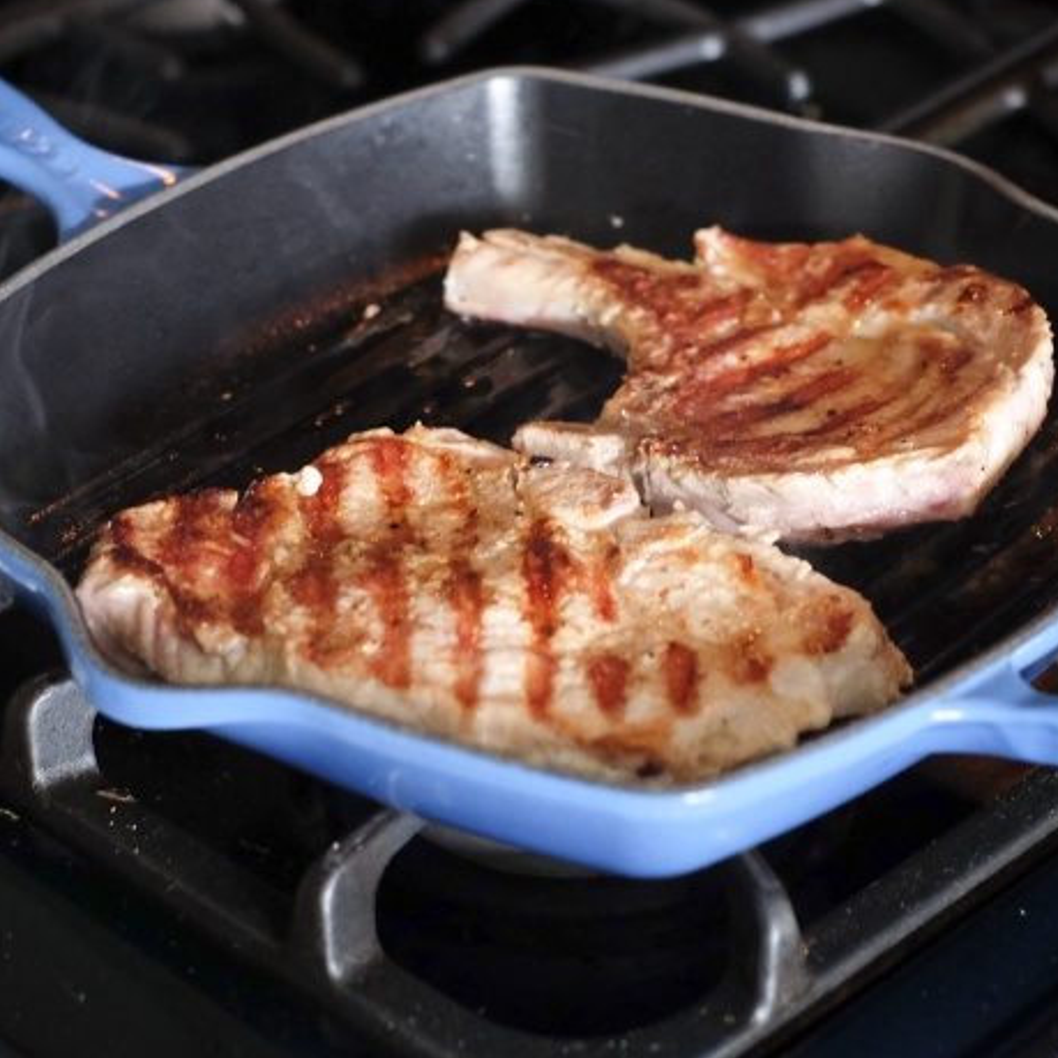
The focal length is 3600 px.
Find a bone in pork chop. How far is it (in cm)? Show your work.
Position in the image: (494, 611)
Opposite edges: (97, 547), (907, 667)
Size in pixels = √((907 − 97)² + (667 − 547)²) = 819 px
Physical size ≈ 17.9 cm
Distance = focal length × physical size ÷ size in pixels = 3600 × 17.9 ÷ 819 = 78.7 cm
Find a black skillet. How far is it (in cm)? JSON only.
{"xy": [376, 344], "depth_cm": 92.6}
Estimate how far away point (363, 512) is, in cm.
82.8
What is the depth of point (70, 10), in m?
1.056
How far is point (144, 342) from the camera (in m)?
0.908
